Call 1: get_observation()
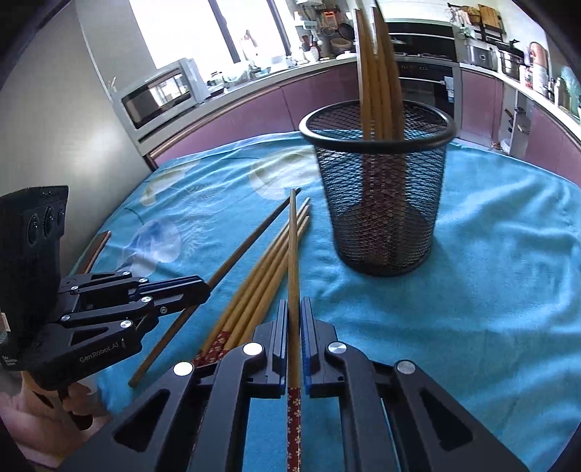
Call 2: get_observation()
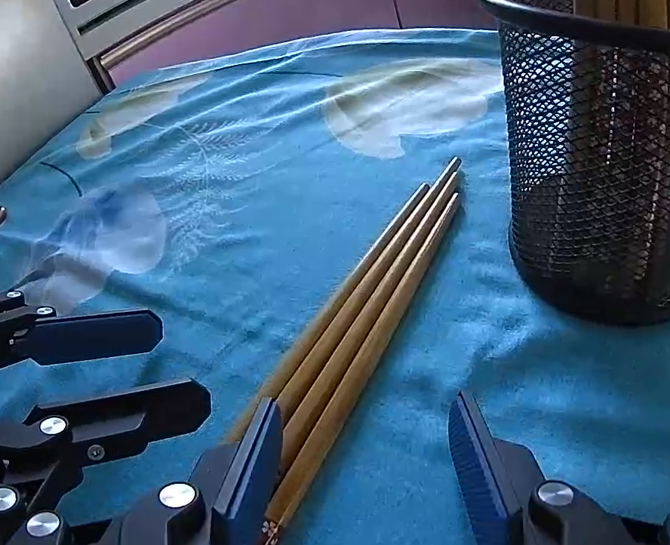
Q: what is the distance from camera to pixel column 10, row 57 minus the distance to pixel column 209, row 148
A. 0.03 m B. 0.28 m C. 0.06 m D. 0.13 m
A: D.
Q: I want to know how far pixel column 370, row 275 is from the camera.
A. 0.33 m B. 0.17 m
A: B.
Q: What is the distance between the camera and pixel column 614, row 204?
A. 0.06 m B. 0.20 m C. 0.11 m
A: C.
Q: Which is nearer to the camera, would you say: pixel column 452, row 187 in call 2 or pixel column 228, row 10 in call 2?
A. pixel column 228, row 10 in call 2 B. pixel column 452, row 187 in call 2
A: B.
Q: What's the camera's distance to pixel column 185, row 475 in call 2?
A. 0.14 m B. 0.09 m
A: A.
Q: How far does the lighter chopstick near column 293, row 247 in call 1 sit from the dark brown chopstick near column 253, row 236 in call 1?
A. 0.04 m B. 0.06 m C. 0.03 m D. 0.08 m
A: B.
